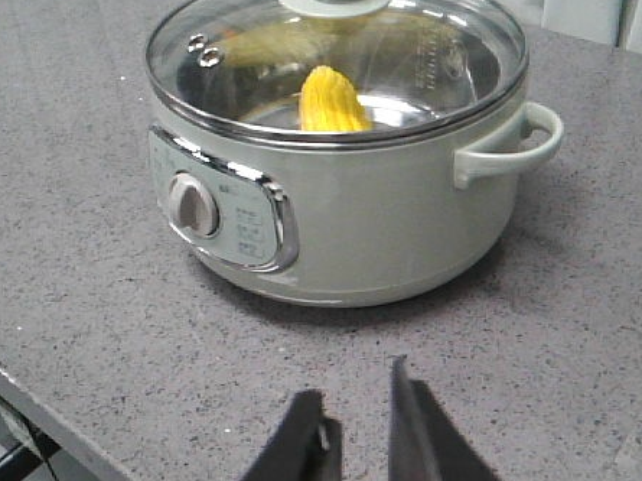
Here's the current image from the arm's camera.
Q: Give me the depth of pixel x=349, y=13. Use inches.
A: around 16.2 in
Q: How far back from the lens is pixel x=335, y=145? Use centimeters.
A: around 36.5 cm
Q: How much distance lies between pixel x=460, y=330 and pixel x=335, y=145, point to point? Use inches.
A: around 6.1 in
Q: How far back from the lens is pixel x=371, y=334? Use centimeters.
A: around 44.5 cm
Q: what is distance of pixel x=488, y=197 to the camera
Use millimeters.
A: around 420 mm
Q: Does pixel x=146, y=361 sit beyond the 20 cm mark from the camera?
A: yes
